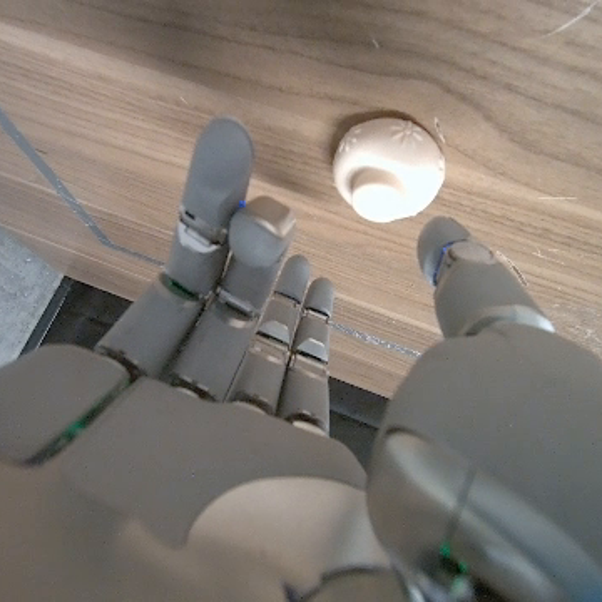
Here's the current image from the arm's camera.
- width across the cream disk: 5 centimetres.
